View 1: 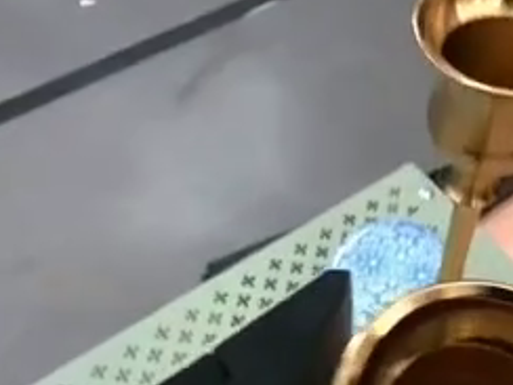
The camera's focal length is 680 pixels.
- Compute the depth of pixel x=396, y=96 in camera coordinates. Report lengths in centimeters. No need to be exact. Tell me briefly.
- Maybe 181 centimeters.
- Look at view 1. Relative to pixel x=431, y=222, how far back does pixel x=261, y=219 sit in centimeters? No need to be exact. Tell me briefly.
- Something like 123 centimeters.
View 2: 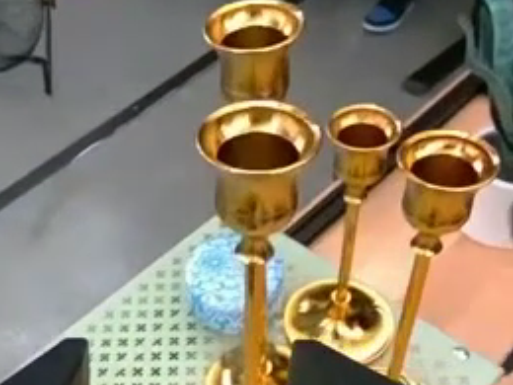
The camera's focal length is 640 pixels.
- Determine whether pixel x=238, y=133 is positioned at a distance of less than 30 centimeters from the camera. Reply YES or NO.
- YES.
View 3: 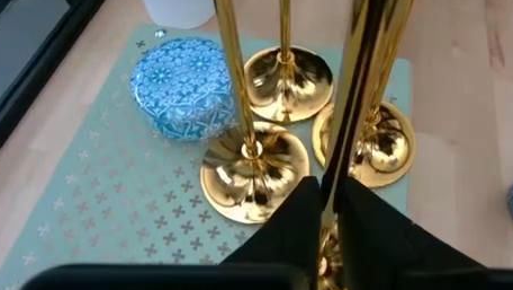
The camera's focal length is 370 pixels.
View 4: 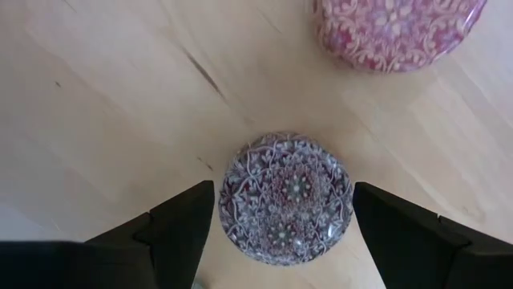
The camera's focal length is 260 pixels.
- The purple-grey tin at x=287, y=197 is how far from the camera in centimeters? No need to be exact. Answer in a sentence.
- That's 12 centimeters.
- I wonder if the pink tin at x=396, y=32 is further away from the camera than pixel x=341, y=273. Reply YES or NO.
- NO.
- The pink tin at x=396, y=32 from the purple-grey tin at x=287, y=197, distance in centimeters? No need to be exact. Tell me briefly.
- Looks like 8 centimeters.
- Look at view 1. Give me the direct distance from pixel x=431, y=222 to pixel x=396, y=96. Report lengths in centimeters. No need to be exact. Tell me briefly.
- Straight line: 149 centimeters.
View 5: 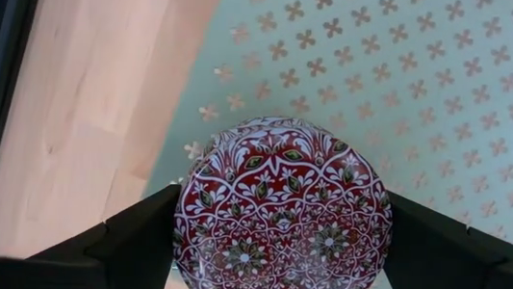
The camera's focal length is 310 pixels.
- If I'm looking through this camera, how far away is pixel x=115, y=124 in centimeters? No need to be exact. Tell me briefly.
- Around 26 centimeters.
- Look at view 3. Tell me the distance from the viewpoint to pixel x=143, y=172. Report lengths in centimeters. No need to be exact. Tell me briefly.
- Approximately 40 centimeters.
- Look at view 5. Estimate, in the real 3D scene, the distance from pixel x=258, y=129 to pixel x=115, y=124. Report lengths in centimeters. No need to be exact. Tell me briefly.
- Around 21 centimeters, point to point.
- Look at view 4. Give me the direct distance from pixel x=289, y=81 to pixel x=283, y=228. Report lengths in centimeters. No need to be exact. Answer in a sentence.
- The distance is about 8 centimeters.
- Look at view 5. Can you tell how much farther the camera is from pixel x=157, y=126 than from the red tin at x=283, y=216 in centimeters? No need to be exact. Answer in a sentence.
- Pixel x=157, y=126 is 17 centimeters farther back.
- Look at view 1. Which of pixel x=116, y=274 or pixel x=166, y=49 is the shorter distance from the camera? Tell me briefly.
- Closer: pixel x=116, y=274
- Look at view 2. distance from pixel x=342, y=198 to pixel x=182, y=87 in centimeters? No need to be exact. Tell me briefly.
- approx 178 centimeters
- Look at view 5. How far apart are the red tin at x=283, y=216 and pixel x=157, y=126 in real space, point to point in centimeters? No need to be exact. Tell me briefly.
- About 20 centimeters, straight-line.
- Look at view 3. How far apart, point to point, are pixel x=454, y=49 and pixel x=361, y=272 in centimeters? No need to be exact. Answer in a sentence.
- That's roughly 47 centimeters.
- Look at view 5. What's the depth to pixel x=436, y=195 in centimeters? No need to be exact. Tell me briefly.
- Roughly 14 centimeters.
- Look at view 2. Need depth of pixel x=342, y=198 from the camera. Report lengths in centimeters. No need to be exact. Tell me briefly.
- About 69 centimeters from the camera.
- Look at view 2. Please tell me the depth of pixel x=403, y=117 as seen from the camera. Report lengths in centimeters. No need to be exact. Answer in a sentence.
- The depth is 223 centimeters.
